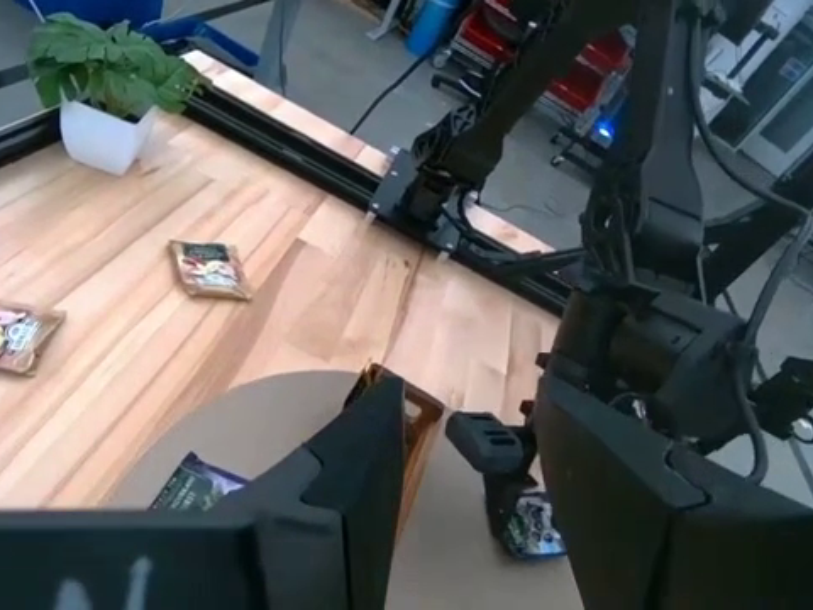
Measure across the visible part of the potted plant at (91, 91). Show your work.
Physical size ≈ 11.7 cm
Endpoints: (61, 132), (137, 32)
Apparent size = √((137 - 61)² + (132 - 32)²) = 126 px
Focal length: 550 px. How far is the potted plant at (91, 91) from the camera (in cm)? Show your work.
Depth = focal length · physical size / apparent size = 550 · 11.7 / 126 = 51.1 cm
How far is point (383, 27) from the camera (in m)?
4.020
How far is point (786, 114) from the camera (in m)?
4.617
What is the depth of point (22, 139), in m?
0.502
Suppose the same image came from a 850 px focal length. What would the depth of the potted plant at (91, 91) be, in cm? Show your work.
Depth = focal length · physical size / apparent size = 850 · 11.7 / 126 = 78.9 cm
